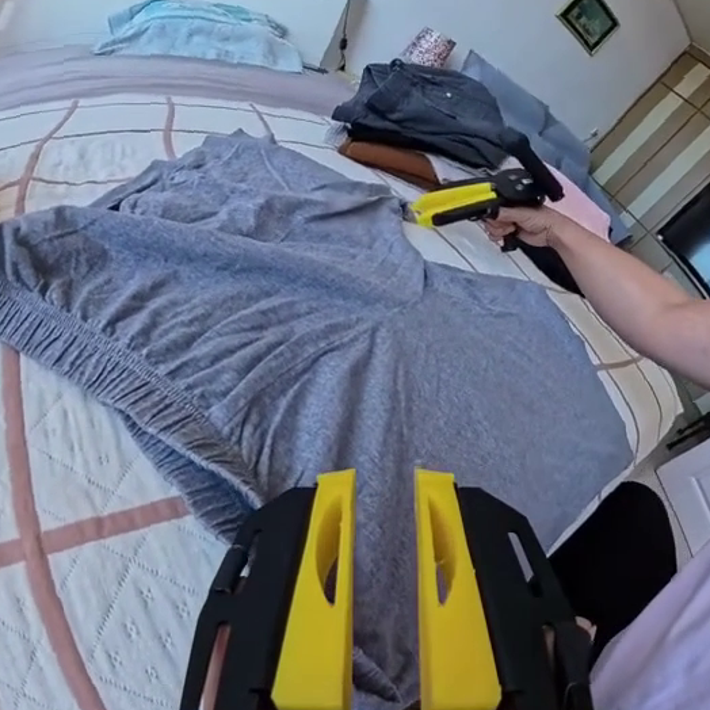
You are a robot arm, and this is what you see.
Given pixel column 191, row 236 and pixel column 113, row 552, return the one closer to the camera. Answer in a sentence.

Between pixel column 113, row 552 and pixel column 191, row 236, the nearer to the camera turns out to be pixel column 113, row 552.

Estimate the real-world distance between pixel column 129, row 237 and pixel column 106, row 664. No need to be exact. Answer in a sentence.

From pixel column 129, row 237 to pixel column 106, row 664 it is 30 cm.

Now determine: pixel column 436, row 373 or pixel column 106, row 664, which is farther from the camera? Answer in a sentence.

Seen from the camera, of pixel column 436, row 373 and pixel column 106, row 664 the further one is pixel column 436, row 373.

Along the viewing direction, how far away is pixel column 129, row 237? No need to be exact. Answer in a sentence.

The estimated depth of pixel column 129, row 237 from the camera is 29 cm.

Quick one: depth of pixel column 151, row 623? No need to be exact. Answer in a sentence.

Along the camera's viewing axis, pixel column 151, row 623 is 14 cm out.

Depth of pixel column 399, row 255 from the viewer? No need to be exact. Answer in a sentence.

Measured from the camera, pixel column 399, row 255 is 49 cm away.

